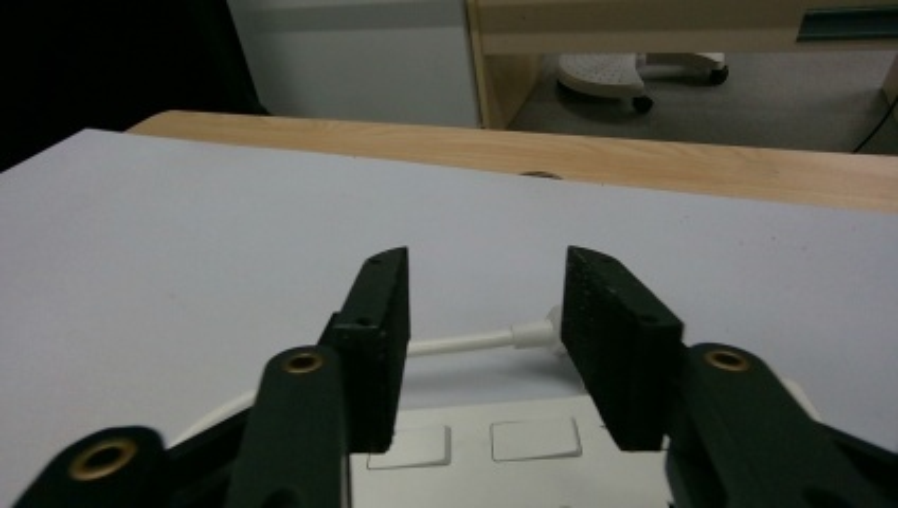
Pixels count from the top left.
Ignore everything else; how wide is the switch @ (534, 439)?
12 mm

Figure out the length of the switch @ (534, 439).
29 mm

